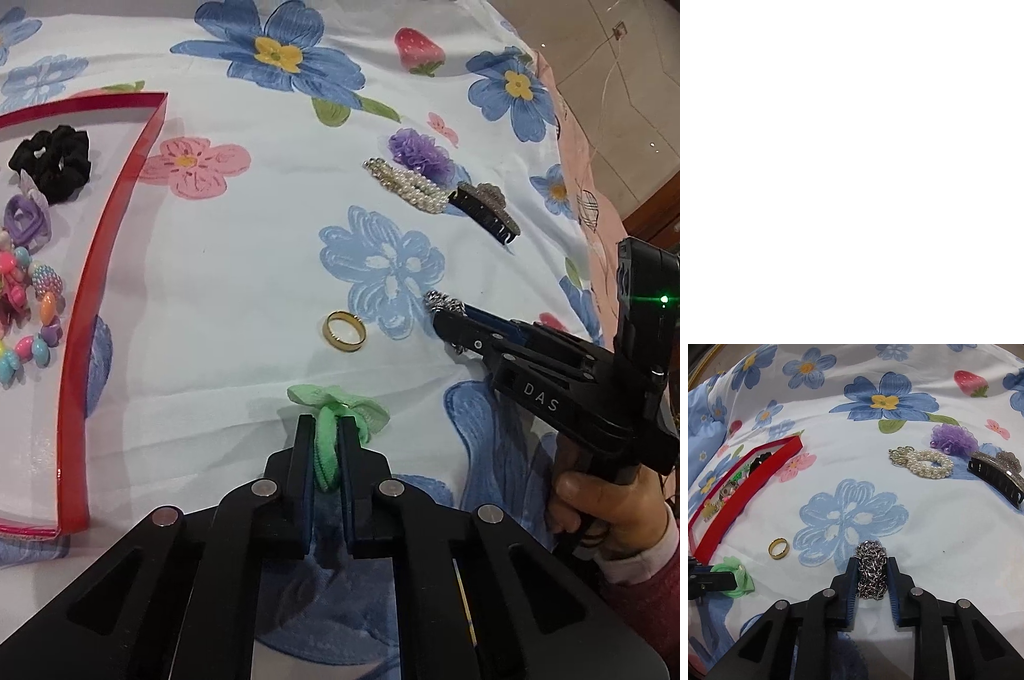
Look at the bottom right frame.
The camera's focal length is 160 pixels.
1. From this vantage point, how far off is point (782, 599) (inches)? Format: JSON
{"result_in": 4.2}
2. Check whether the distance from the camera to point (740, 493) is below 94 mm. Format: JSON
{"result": false}
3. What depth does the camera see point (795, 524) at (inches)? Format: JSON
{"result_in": 6.4}
